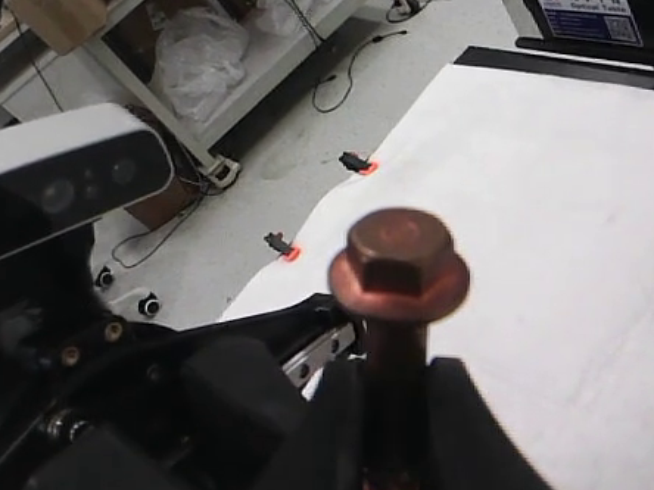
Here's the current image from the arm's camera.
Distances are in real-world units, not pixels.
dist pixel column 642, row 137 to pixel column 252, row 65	225.6 centimetres
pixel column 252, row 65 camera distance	270.4 centimetres
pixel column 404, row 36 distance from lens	256.5 centimetres
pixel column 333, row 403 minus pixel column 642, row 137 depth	-49.2 centimetres
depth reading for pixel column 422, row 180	73.2 centimetres
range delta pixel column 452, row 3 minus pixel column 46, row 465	236.5 centimetres
